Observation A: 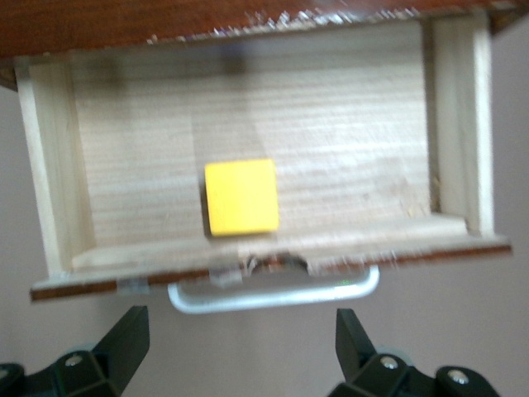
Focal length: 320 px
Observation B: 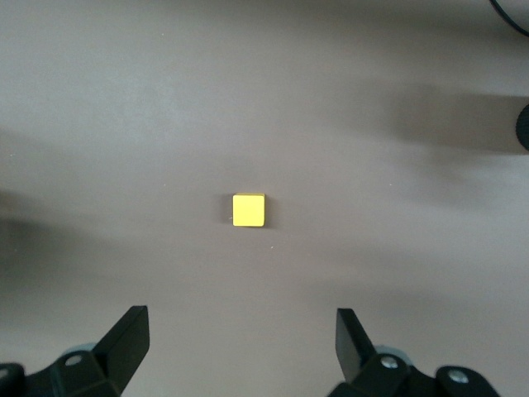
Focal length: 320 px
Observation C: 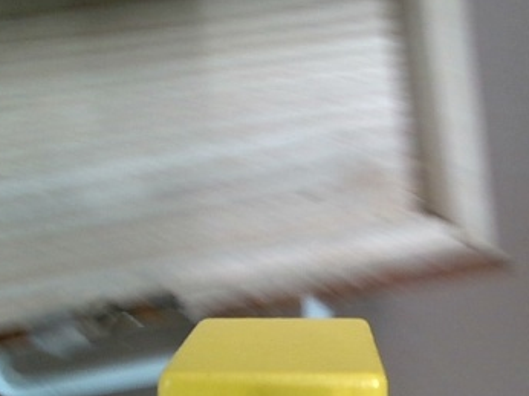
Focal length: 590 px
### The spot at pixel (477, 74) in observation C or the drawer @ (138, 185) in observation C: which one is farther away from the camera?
the spot at pixel (477, 74) in observation C

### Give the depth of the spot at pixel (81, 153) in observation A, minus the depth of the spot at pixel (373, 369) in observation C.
14.2 cm

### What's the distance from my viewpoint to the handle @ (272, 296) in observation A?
30.4 cm

